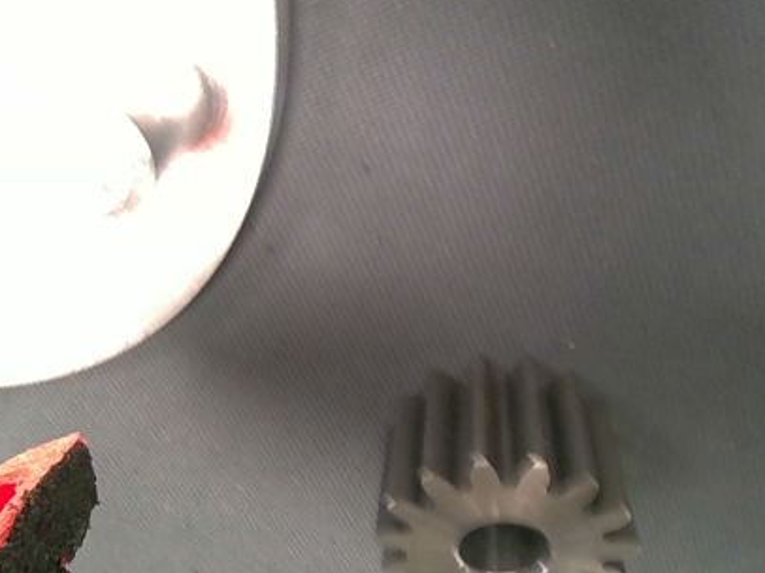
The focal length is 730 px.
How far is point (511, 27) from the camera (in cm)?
9.6
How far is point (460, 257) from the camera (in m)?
0.12
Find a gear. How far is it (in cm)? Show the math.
Location: (509, 485)
Edges: (377, 526), (621, 466)
Span in pixels = sqrt((621 - 377)^2 + (526 - 466)^2) = 251 px
Real span: about 4.0 cm
Depth = focal length * real span / span in pixels = 730 * 4.0 / 251 = 11.6 cm
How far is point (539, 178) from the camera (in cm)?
10.7
